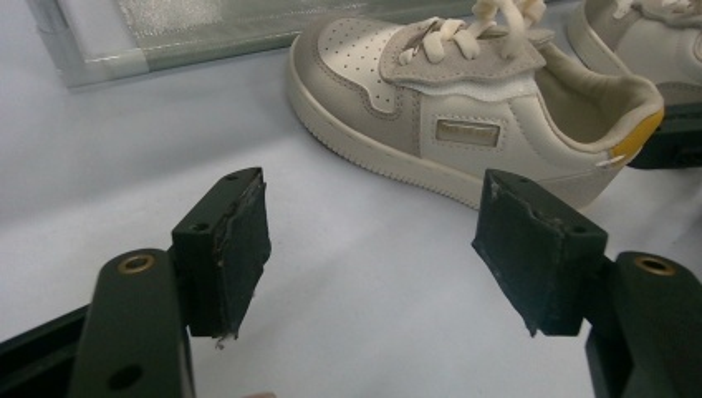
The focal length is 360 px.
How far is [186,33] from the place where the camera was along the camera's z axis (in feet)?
0.633

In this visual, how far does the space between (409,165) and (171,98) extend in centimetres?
11.8

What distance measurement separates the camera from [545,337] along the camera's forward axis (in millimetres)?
153

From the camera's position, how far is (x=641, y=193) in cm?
21.7

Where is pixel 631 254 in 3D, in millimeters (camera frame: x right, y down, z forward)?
(54, 11, 69)

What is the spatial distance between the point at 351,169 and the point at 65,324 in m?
0.129

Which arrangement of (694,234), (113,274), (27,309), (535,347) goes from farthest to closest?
1. (694,234)
2. (535,347)
3. (27,309)
4. (113,274)

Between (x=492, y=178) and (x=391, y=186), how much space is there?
0.086 meters

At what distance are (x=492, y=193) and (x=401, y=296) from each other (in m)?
0.072

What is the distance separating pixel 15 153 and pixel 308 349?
0.453ft

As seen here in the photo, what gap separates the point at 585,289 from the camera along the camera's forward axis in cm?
7.2

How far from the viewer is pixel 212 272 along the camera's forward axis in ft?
0.240

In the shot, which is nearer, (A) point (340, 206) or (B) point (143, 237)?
(B) point (143, 237)

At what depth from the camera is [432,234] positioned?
167 mm

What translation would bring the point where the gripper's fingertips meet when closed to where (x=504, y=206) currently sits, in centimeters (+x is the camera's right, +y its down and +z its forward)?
(3.2, 0.6, -2.1)

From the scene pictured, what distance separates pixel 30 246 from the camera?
12.5 centimetres

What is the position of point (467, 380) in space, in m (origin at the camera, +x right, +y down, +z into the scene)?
(0.045, 0.069, 0.137)

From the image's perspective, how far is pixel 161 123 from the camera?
0.537 ft

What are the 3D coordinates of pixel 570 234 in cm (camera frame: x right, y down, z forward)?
(4.2, 0.7, 6.9)

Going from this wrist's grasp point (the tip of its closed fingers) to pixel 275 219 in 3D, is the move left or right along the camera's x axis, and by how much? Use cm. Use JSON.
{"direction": "left", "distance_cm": 3.7}

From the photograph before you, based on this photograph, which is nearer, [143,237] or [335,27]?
[143,237]

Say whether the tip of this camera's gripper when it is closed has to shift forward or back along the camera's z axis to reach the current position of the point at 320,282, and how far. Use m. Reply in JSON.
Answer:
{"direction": "forward", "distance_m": 0.035}

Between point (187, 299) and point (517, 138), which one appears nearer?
point (187, 299)

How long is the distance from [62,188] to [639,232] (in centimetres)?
28.2

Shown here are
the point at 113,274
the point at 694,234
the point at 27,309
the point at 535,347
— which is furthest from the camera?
the point at 694,234

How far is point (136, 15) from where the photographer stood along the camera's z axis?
0.192 meters

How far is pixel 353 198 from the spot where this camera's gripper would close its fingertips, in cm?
5.9
